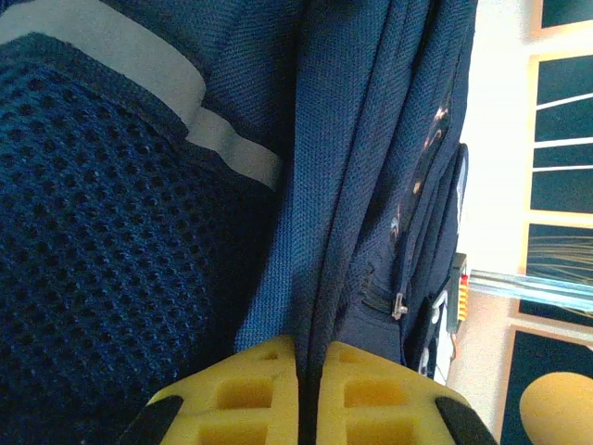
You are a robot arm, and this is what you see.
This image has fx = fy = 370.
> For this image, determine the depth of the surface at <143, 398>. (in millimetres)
87 mm
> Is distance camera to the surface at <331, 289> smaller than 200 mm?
Yes
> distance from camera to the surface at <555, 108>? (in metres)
0.494 m
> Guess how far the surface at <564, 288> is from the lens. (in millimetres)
806 mm
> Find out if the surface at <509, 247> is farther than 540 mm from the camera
Yes
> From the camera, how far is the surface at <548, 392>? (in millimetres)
736 mm
